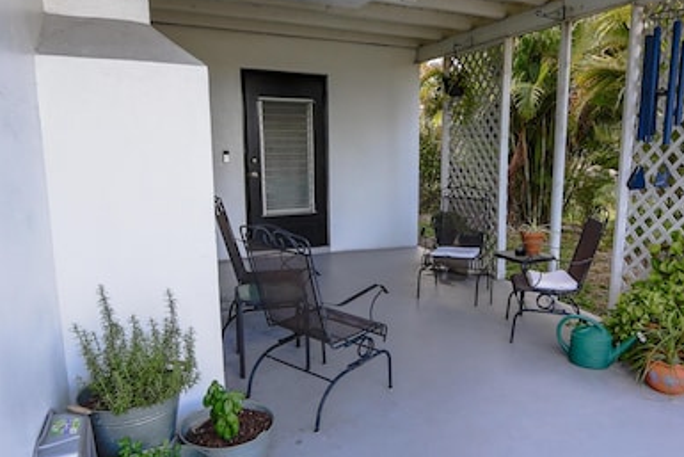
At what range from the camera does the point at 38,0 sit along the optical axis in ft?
7.35

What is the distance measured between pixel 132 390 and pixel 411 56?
534cm

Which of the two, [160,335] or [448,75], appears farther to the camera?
[448,75]

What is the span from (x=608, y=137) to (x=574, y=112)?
0.64 meters

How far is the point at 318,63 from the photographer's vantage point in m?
6.05

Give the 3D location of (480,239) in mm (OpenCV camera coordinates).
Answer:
(1281, 99, 4821)

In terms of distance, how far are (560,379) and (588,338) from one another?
0.32m

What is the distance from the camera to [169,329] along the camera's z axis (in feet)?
7.30

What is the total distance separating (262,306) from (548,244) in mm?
3778

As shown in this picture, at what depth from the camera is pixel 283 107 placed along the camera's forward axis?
19.9ft

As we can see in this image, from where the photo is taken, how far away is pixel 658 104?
338cm

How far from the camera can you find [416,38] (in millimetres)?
6008

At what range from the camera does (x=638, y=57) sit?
11.4 feet

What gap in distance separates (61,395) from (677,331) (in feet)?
9.53

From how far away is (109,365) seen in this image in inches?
82.8

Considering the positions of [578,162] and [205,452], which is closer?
[205,452]

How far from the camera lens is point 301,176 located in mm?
6223

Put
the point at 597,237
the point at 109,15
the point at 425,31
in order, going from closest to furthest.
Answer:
the point at 109,15 < the point at 597,237 < the point at 425,31

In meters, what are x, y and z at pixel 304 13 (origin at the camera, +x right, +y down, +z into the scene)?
(-0.31, -1.91, 4.93)

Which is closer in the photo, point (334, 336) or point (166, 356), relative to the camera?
point (166, 356)

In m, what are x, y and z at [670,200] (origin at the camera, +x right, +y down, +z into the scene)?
(2.19, -0.19, 3.35)

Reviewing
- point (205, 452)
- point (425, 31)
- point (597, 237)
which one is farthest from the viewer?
point (425, 31)

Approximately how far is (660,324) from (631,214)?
1071 mm
